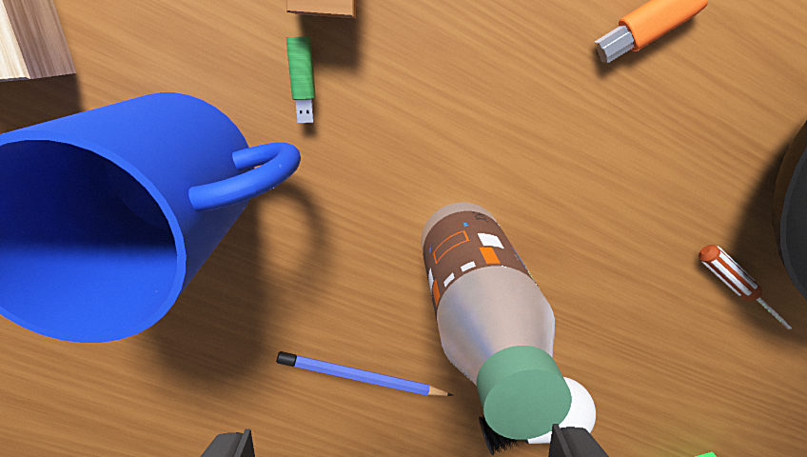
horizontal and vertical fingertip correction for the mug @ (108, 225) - 15.0 centimeters to the left, 0.7 centimeters up
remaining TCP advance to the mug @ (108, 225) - 13.9 centimeters
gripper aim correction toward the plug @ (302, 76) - 4.8 centimeters to the left, 7.9 centimeters up
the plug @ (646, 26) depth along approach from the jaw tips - 16.3 centimeters
